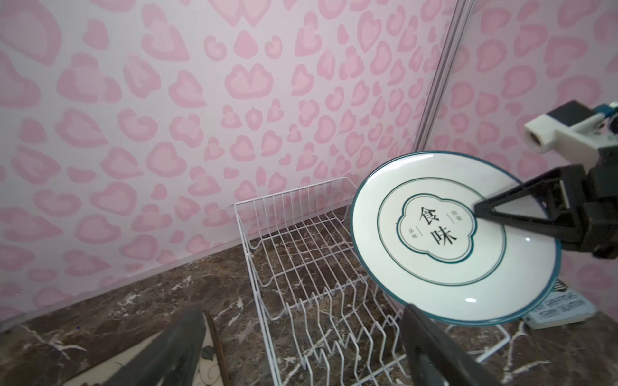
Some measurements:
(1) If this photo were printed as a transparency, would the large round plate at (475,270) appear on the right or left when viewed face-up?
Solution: right
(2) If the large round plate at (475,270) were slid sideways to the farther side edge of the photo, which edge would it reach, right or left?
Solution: left
